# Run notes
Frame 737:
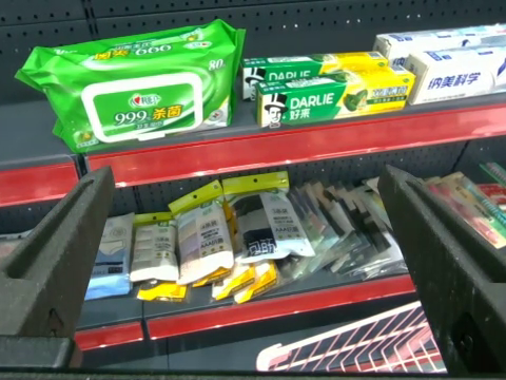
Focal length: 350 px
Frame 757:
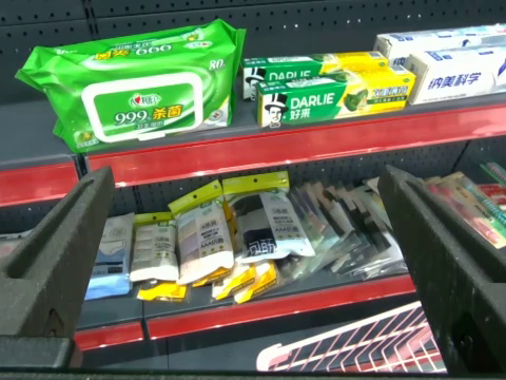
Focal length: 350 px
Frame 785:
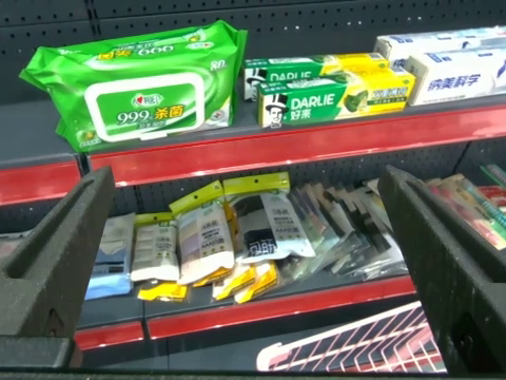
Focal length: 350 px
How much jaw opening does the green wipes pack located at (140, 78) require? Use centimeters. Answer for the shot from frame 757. approx. 11.0 cm
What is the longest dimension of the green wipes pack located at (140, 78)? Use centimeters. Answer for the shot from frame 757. approx. 19.0 cm
